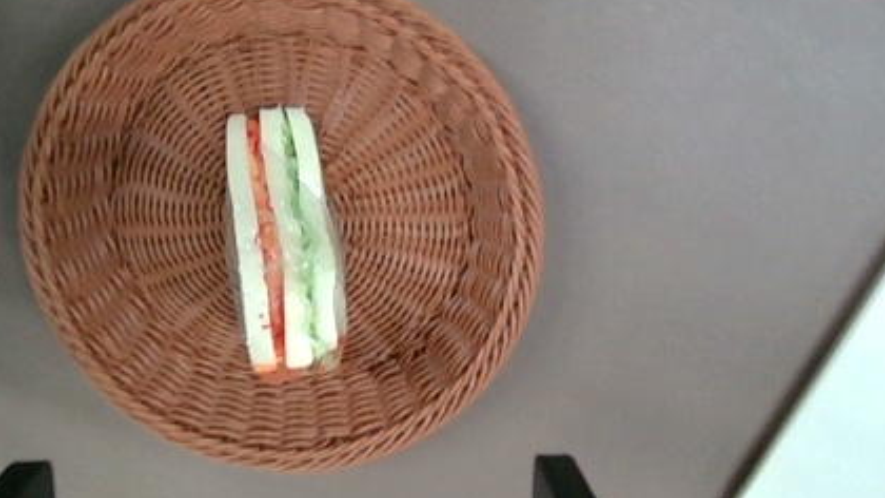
1. For a robot that picked up the basket located at 428,167, which way would it carry it to reach the sandwich, left or right in the frame?
a. right
b. left
b. left
2. To get to the sandwich, what vertical direction in the photo does the basket located at 428,167 need to move in?
a. up
b. down
b. down
3. Say the robot moves its gripper 50 centimeters forward in the direction it's pointing. Would the fingertips end up short of where they'd be level with the sandwich?
a. No
b. Yes
a. No
